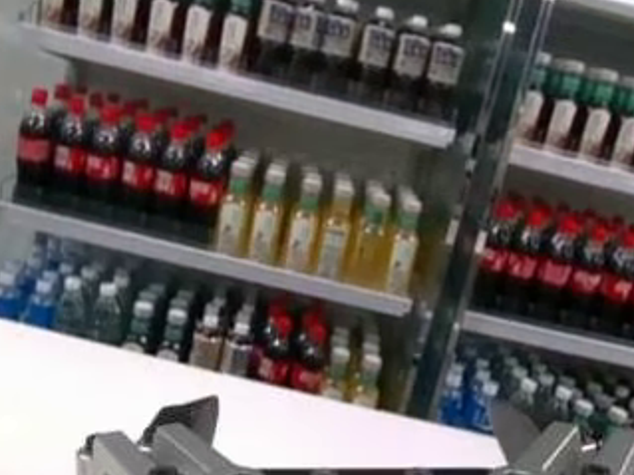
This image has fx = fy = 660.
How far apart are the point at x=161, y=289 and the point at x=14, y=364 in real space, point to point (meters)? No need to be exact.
0.97 meters
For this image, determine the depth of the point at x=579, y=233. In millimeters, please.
1420 millimeters
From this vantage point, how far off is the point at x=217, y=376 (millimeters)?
640 millimeters
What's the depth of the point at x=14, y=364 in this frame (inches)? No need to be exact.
22 inches
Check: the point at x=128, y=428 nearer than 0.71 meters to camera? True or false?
true
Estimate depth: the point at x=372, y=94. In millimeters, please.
1371 millimeters
